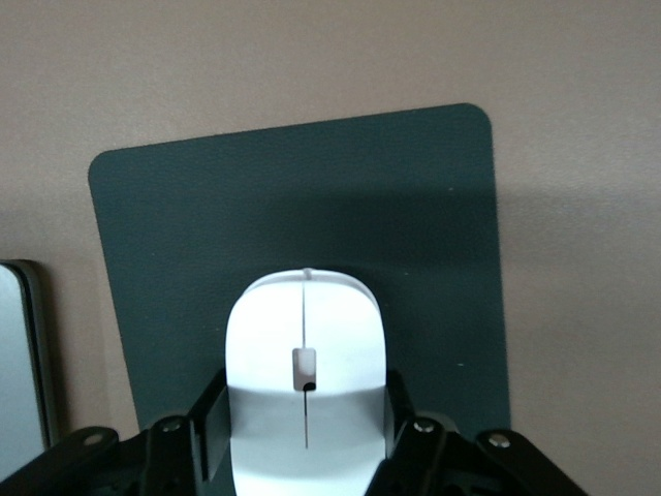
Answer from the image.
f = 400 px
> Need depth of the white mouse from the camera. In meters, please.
0.137 m, roughly.
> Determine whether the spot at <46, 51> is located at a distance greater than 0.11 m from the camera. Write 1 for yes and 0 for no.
1
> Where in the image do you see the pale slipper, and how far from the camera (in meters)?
I'd need a view that shows the pale slipper, and this one doesn't.
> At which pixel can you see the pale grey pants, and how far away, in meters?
This photo doesn't show any pale grey pants.
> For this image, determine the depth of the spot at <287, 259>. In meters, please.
Approximately 0.166 m.
